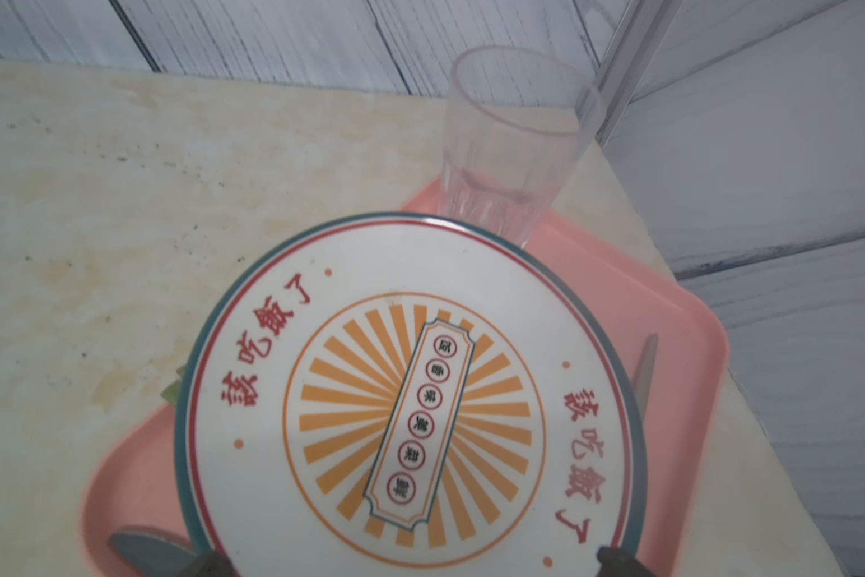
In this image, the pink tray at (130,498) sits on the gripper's left.
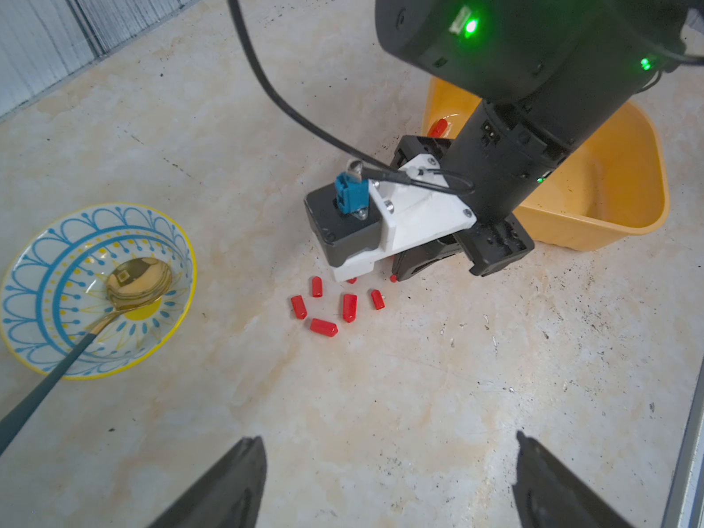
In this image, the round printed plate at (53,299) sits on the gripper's left.
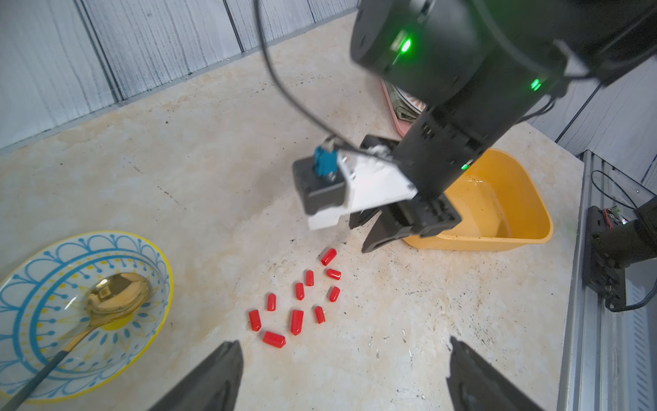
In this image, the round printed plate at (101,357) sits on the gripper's left.
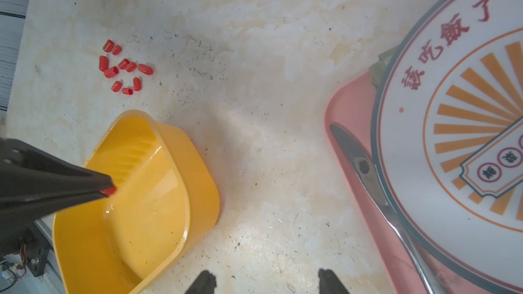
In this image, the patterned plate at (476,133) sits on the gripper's right.
